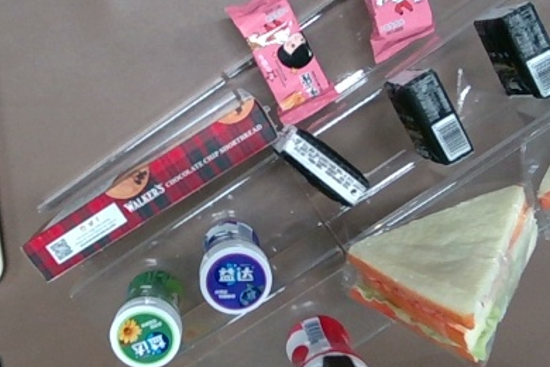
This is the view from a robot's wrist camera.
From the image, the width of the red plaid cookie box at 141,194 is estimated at 4.2 cm.
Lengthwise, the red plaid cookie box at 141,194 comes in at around 23.5 cm.
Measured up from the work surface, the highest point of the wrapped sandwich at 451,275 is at 25.9 cm.
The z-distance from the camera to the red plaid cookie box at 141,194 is 45.7 cm.
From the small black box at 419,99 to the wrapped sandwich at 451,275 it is 13.6 cm.
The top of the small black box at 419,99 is 14.5 cm above the work surface.
